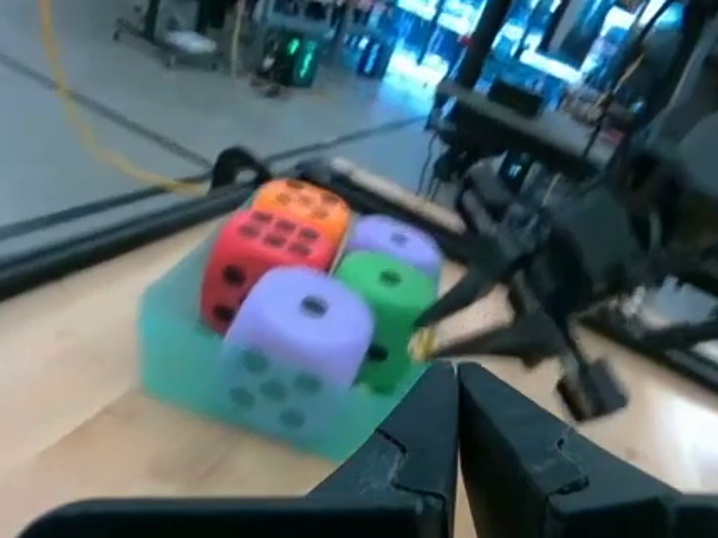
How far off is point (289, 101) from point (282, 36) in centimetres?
69.4

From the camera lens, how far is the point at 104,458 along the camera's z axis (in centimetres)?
29.6

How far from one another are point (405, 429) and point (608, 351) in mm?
620

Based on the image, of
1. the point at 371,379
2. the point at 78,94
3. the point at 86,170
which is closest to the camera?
the point at 371,379

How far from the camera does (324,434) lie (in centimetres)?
33.1

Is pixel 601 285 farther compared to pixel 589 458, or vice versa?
pixel 601 285

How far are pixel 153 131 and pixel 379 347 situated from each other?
2.81 m

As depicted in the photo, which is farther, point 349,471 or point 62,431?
point 62,431

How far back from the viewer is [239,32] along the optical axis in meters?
4.58

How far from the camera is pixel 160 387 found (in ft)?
1.12

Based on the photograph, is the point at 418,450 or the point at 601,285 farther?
the point at 601,285

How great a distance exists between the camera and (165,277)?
0.35m

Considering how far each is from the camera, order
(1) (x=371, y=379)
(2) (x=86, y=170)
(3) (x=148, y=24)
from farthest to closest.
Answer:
(3) (x=148, y=24) → (2) (x=86, y=170) → (1) (x=371, y=379)

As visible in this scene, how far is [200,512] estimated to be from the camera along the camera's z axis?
0.04 meters

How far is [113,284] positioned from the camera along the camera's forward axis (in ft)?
1.40

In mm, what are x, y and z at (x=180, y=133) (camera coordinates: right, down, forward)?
(-935, -715, 2975)

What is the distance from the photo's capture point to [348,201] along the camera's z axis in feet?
2.38

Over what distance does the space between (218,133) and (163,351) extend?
3052 mm

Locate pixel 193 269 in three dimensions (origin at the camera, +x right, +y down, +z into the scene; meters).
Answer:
(-0.113, 0.000, 0.387)

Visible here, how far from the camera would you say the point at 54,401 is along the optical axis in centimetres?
31.7

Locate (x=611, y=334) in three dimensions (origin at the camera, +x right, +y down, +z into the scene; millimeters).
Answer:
(311, 81, 642)

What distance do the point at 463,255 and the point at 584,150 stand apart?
494mm

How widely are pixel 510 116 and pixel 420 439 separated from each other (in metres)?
1.08
